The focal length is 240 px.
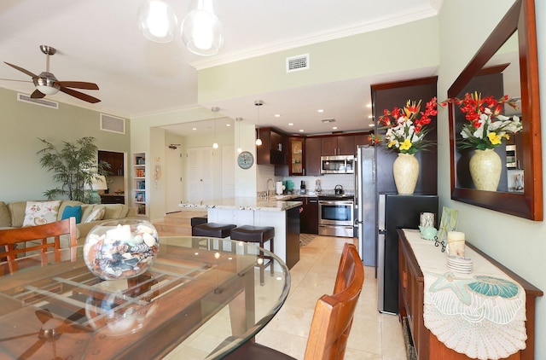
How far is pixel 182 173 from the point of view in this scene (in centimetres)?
780

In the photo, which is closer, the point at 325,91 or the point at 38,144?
the point at 325,91

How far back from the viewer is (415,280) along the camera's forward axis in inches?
44.4

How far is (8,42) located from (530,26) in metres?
4.75

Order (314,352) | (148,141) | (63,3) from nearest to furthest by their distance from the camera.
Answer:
(314,352)
(63,3)
(148,141)

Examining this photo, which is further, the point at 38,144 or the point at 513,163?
the point at 38,144

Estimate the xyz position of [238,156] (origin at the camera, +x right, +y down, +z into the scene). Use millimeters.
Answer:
(-732, -497, 5137)

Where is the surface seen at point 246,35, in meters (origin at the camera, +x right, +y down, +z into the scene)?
(-0.31, -1.65, 2.76)

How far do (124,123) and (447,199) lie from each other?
22.1 feet

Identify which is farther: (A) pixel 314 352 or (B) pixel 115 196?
(B) pixel 115 196

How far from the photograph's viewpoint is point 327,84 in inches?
110

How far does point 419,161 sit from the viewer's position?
2482mm

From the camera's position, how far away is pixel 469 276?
1.01 m

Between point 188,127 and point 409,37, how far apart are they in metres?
5.46

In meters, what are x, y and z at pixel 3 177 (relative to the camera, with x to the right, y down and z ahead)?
(-4.56, -0.05, 4.11)

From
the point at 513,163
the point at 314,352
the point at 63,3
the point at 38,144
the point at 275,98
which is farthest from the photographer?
the point at 38,144

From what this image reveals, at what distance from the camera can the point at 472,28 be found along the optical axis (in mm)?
1535

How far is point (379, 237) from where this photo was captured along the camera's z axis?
2.15 m

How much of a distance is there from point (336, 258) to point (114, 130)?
575 centimetres

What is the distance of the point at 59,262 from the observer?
1580 millimetres

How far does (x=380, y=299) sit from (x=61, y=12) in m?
4.11

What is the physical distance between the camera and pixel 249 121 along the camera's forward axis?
474 centimetres

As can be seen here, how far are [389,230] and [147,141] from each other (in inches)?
232
